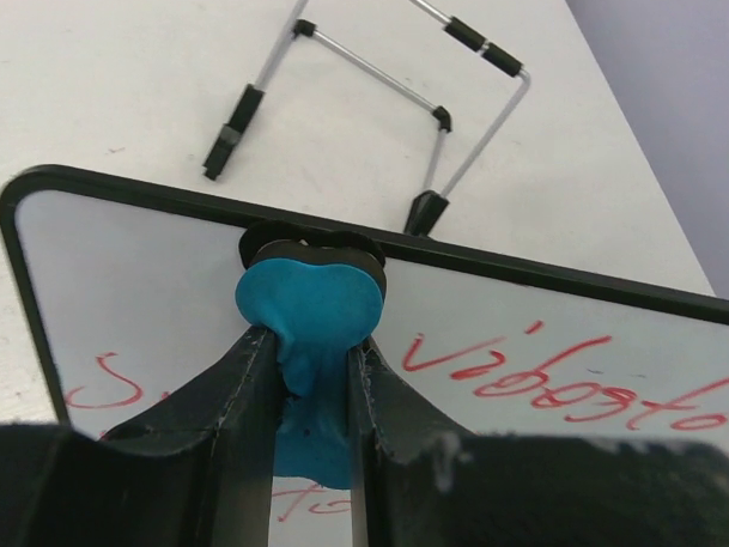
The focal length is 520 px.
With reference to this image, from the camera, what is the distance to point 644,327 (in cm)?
15.4

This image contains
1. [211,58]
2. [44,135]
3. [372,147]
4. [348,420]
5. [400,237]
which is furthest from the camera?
[372,147]

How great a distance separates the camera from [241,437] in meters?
0.087

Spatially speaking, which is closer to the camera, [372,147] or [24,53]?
[24,53]

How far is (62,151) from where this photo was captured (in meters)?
0.306

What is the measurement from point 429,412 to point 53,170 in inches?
4.55

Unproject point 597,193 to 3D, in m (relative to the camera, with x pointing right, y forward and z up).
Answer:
(0.228, 0.521, 0.079)

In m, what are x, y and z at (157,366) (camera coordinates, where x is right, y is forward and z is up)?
(-0.070, 0.171, -0.032)

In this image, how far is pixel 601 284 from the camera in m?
0.149

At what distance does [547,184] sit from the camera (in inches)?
19.41

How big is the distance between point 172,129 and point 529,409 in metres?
0.287

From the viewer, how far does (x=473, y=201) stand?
1.457ft

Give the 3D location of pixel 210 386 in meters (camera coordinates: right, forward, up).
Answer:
(-0.029, 0.095, -0.021)

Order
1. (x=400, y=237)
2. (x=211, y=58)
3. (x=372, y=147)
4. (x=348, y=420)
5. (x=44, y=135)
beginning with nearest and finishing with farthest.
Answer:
1. (x=348, y=420)
2. (x=400, y=237)
3. (x=44, y=135)
4. (x=211, y=58)
5. (x=372, y=147)

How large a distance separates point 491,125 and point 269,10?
0.219 meters

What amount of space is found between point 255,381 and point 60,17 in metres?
0.352

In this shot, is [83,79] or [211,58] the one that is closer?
[83,79]

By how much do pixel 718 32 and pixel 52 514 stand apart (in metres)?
0.679

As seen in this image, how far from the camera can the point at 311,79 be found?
1.342 feet

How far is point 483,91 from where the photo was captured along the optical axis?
0.494 meters

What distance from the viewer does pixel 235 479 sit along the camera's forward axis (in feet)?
0.273

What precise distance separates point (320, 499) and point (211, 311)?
11.2cm

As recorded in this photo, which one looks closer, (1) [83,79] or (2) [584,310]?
(2) [584,310]
